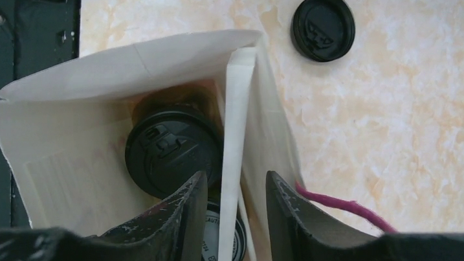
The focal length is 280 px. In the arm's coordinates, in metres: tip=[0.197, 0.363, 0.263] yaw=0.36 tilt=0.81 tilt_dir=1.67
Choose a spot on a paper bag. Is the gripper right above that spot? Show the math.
Paper bag: at (61, 116)
Where the gripper would land: (208, 150)
Gap right in the image ≈ -0.096 m
Gap up in the image ≈ 0.032 m
Image right, in the arm's axes = (cos(yaw), sin(yaw)) = (cos(0.36), sin(0.36)) = (0.936, 0.352)
Image up, in the arm's axes = (-sin(yaw), cos(yaw)) = (-0.352, 0.936)
Move = gap right * image right + gap up * image up = -0.096 * (0.936, 0.352) + 0.032 * (-0.352, 0.936) = (-0.101, -0.004) m
New position = tip + move = (0.197, 0.363) + (-0.101, -0.004) = (0.096, 0.359) m
Length of the move = sqrt((-0.101)^2 + (-0.004)^2) = 0.101 m
Lined up (within 0.02 m)? 0.101 >= 0.02, so no
